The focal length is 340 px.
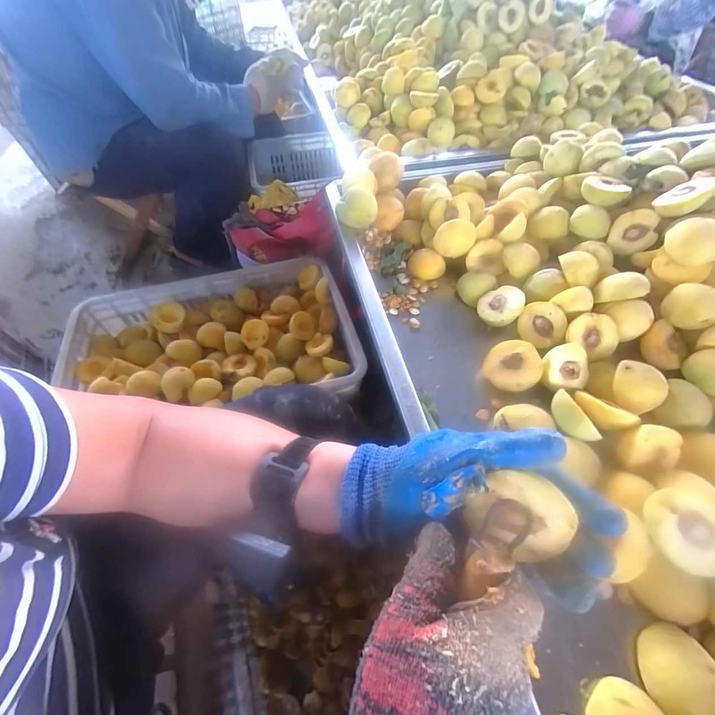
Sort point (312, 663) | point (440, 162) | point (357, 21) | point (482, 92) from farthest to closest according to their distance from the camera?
point (357, 21) > point (482, 92) > point (440, 162) > point (312, 663)

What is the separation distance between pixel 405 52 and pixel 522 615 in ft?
3.47

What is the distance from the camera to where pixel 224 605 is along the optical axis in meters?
0.49

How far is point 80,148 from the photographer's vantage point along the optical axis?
79.7cm

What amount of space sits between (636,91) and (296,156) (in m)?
0.98

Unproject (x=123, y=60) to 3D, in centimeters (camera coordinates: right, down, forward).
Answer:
(-45.7, -58.1, 66.0)

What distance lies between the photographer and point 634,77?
0.82 m

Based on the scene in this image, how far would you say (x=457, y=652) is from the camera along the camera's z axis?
15.6cm

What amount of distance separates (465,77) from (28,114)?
3.299 ft

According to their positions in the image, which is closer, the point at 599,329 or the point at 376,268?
the point at 599,329

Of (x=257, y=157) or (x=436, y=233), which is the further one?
(x=257, y=157)

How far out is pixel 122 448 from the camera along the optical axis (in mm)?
237

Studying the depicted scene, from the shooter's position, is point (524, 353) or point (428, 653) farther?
point (524, 353)

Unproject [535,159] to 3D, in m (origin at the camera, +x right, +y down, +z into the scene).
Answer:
(0.337, -0.375, 0.639)

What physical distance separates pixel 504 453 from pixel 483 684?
0.349 ft

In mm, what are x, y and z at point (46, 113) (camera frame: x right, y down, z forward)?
(-698, -549, 759)

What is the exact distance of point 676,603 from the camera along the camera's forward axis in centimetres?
26.9

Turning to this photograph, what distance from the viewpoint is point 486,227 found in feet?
1.74

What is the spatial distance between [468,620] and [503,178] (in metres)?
0.68

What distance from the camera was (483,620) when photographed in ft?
0.55

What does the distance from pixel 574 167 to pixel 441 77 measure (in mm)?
459

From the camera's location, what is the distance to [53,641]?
0.694 ft

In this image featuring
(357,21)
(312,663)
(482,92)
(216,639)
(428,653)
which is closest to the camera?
(428,653)
